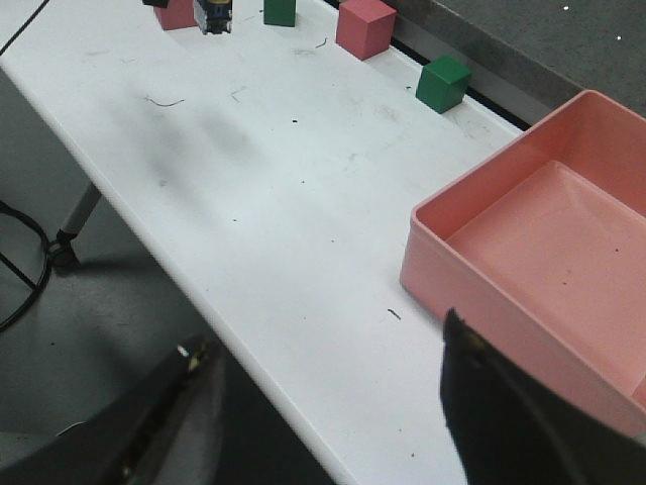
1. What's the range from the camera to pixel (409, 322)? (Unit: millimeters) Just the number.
479
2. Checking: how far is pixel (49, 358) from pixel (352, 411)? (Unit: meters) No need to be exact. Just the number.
1.00
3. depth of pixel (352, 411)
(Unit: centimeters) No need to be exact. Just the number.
42
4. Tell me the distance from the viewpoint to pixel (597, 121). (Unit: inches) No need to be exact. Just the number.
22
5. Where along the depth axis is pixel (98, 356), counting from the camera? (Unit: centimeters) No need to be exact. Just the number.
118
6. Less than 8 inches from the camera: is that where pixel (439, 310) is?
No.
